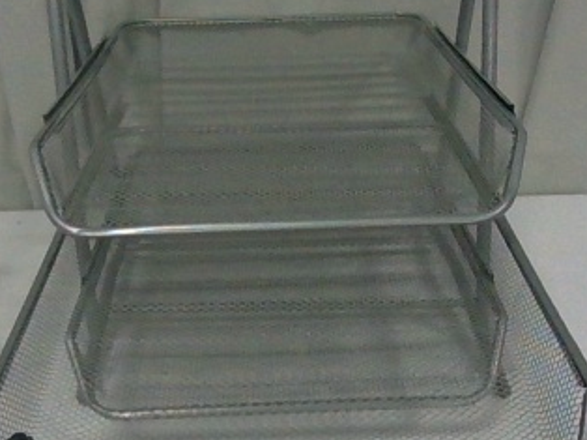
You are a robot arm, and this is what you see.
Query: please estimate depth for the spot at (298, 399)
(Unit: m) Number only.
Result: 0.469
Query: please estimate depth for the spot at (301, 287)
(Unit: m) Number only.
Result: 0.579
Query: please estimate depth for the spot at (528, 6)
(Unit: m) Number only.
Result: 0.661
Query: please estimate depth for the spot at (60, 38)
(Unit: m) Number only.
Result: 0.473
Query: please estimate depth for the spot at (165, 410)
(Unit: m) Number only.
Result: 0.447
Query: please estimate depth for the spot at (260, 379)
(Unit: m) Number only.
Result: 0.489
